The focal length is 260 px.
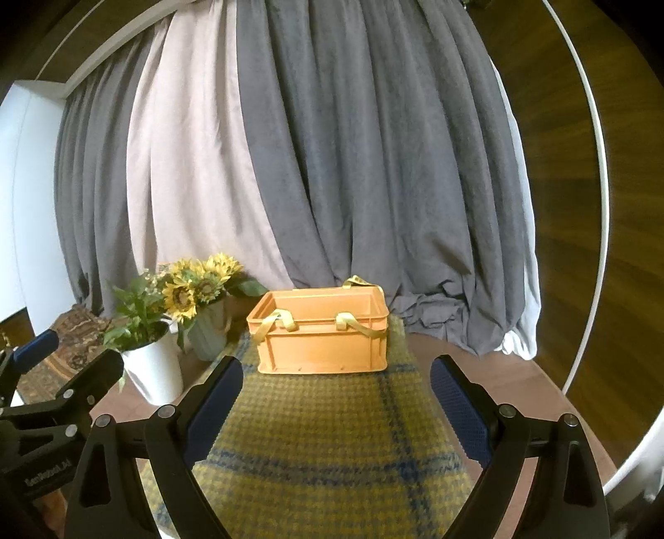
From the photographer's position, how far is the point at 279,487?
0.272 meters

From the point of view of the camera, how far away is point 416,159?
530 millimetres

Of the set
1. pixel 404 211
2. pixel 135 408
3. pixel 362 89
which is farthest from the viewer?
pixel 404 211

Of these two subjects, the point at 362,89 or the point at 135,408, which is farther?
the point at 362,89

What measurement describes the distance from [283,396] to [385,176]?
55.0 centimetres

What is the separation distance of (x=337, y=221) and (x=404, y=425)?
490 mm

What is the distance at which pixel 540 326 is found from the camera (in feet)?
1.525

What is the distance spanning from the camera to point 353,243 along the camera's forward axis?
0.653m

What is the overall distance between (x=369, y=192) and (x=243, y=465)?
613 mm

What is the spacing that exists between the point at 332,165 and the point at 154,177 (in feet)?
1.770

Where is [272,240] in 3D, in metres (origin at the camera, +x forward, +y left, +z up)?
(0.744, 0.188, 0.135)

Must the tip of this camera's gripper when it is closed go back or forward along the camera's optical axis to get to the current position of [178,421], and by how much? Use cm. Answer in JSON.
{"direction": "back", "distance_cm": 6.7}

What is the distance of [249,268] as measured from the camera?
2.295 feet

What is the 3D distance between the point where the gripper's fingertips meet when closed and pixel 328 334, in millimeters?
387

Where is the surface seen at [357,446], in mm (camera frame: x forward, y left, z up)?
(346, -35, -256)

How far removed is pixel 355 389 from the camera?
19.22 inches

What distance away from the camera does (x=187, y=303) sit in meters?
0.489

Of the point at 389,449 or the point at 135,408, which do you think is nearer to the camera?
the point at 389,449

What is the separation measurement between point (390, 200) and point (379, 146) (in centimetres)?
14.2

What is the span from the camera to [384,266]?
2.165 feet

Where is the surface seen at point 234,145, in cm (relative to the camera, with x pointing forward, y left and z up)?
(61.9, 29.2, 40.4)

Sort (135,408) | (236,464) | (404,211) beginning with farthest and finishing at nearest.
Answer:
(404,211) → (135,408) → (236,464)

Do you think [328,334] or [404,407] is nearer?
[404,407]

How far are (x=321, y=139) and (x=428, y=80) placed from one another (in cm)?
31.1

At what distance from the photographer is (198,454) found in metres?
0.061

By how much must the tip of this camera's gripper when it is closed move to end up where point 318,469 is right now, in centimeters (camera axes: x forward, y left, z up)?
(17.7, 2.7, -23.6)

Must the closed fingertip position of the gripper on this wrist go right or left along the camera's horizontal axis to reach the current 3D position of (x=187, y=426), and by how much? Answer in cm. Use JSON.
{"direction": "left", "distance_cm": 4.7}
